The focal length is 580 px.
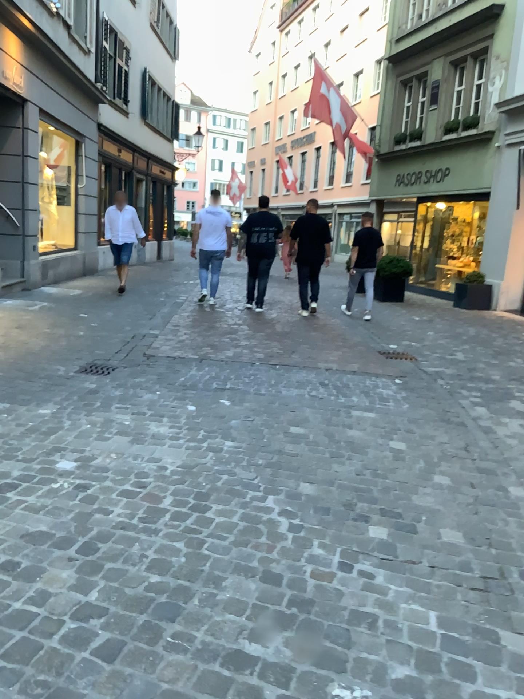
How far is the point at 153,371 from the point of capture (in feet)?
15.8

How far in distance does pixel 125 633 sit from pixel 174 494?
0.93m

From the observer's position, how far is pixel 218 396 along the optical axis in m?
4.27

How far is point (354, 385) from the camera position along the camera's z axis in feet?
16.1

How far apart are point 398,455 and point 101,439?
1.72m

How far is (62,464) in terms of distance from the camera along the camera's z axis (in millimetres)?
2916

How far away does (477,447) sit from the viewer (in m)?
3.74

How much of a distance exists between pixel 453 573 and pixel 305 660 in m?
0.82

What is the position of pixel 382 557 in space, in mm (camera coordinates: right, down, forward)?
(479, 850, 2311)

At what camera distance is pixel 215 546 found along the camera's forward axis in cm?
227

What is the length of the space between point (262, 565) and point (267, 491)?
63 cm

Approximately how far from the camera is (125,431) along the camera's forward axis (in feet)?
11.3

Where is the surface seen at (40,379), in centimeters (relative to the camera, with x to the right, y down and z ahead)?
(-166, 28, 441)

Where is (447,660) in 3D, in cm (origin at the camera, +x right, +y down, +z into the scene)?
(57, 97, 178)

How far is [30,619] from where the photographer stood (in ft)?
5.86

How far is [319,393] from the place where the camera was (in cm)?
457

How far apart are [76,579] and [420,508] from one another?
1.60m

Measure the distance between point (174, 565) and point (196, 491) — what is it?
2.00ft
